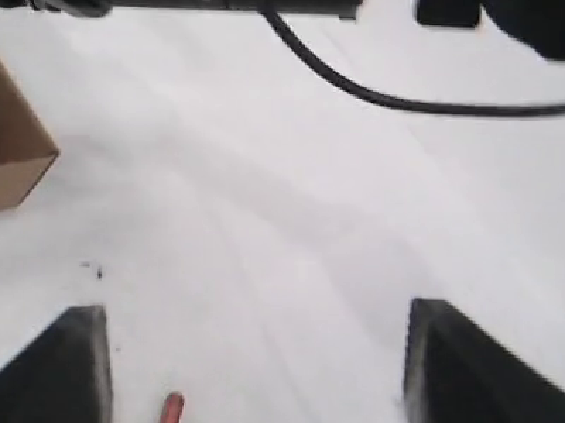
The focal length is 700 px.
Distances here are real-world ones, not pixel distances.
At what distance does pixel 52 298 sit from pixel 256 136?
258 mm

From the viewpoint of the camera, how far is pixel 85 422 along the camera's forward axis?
0.11 metres

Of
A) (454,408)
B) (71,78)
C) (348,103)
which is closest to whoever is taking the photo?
(454,408)

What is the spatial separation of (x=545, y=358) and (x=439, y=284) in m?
0.12

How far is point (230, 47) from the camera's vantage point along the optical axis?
63.7cm

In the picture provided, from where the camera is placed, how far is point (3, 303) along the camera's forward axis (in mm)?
341

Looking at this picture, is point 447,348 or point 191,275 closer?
point 447,348

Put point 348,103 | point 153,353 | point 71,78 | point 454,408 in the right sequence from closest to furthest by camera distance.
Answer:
point 454,408 < point 153,353 < point 71,78 < point 348,103

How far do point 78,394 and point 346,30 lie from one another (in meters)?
0.71

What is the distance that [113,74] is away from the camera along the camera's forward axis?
50.2 cm

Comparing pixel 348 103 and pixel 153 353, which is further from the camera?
pixel 348 103

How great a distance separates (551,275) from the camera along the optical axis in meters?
0.72

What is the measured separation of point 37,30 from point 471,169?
1.506 ft

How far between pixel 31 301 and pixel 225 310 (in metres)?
0.12

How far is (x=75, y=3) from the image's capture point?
0.25m

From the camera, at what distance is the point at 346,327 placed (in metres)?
0.50

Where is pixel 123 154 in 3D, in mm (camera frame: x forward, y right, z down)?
(458, -106, -38)

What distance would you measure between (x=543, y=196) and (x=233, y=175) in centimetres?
34.4

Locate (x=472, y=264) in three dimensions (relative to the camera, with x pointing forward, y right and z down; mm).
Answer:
(672, 178, 49)

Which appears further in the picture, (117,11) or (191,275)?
(117,11)

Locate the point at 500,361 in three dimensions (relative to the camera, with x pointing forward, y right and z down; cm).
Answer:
(9.6, 2.9, 2.0)

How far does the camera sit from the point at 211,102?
560 millimetres

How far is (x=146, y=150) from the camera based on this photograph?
475 mm
